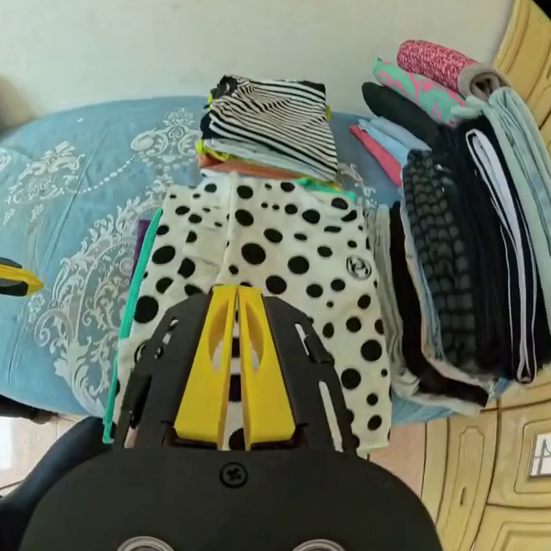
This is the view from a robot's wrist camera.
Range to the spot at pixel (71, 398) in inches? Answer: Around 9.8 inches.
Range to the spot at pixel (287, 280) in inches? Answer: Around 11.6 inches.
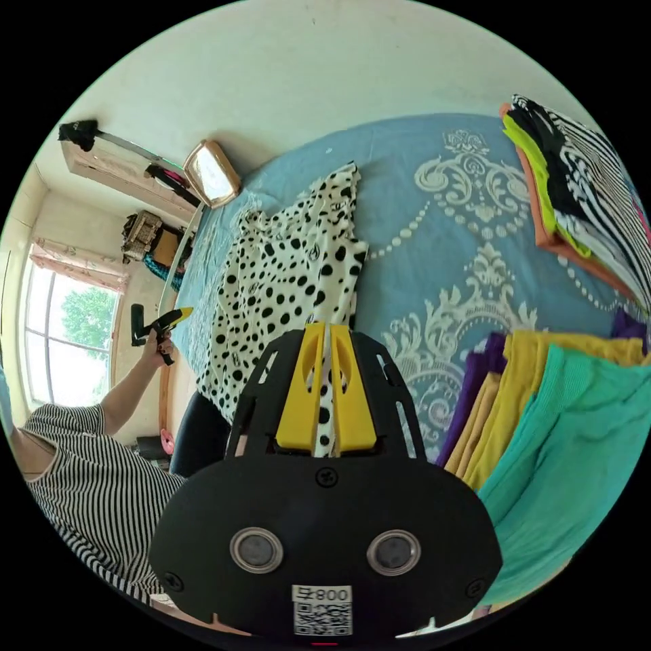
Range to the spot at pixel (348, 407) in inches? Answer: Around 2.8 inches.
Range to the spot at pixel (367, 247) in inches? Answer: Around 13.5 inches.
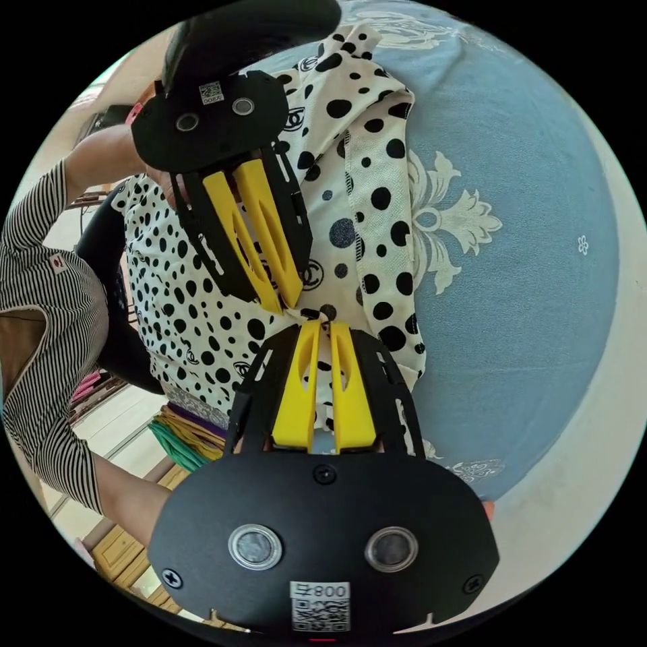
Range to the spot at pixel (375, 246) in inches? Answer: Around 7.0 inches.
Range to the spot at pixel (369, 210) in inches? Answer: Around 6.5 inches.
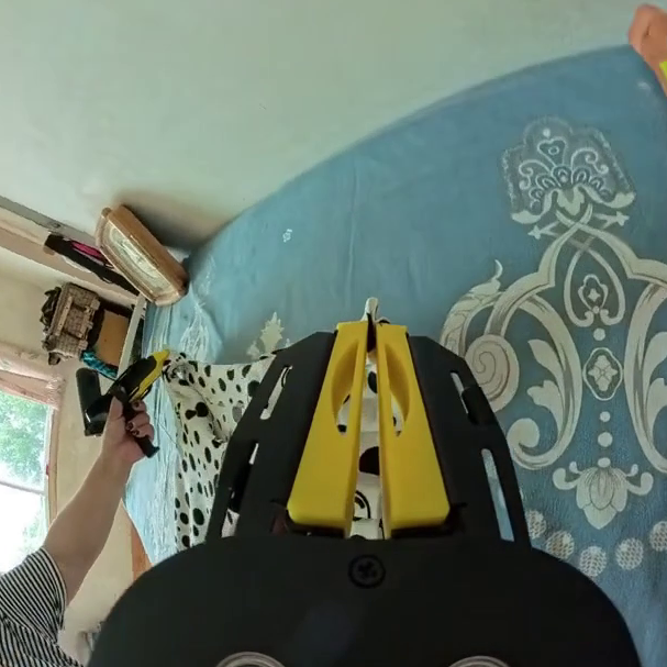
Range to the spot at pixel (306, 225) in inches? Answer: Around 19.8 inches.
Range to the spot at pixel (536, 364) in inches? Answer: Around 7.9 inches.
